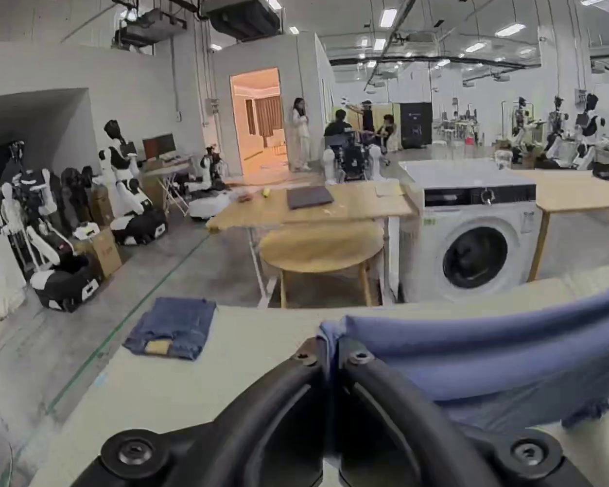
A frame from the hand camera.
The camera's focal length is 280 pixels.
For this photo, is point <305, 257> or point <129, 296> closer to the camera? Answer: Going with point <305, 257>.
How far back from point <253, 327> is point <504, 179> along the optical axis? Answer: Point <504, 179> is 0.17 meters farther back.
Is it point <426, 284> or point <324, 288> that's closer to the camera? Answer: Point <426, 284>, it seems.
